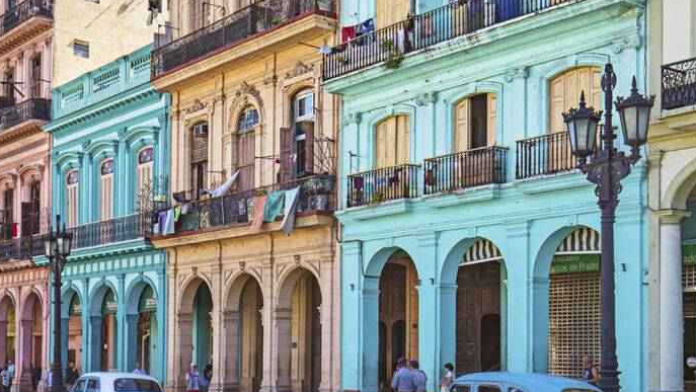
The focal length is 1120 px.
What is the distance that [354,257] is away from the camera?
26550mm

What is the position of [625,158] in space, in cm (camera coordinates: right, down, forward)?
(358, -48, 1443)

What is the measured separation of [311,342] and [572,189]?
1158 centimetres

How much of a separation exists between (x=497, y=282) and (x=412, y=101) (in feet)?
15.1

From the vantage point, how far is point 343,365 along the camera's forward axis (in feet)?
87.6

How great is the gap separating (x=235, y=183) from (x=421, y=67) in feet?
27.5

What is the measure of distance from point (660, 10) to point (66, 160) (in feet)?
82.3

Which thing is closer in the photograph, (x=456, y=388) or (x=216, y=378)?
(x=456, y=388)

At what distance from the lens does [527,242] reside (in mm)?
21705

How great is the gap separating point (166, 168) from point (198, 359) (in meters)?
5.78

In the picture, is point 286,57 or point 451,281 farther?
point 286,57

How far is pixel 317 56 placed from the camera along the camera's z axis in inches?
1102

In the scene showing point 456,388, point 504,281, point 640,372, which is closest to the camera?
point 456,388

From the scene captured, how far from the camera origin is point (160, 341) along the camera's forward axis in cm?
3381

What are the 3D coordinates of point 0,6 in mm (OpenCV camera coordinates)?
(-13916, -7586, 45172)

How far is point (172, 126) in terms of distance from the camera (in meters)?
33.7

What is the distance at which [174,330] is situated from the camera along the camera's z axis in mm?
32836

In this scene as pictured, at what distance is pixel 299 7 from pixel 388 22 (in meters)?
2.79

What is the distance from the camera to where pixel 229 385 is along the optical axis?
30694mm

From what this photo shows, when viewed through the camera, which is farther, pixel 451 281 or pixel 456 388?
pixel 451 281

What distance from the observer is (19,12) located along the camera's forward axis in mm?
42114

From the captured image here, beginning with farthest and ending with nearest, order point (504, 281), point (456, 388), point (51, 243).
1. point (51, 243)
2. point (504, 281)
3. point (456, 388)

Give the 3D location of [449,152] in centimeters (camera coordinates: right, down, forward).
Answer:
(217, -93, 2402)
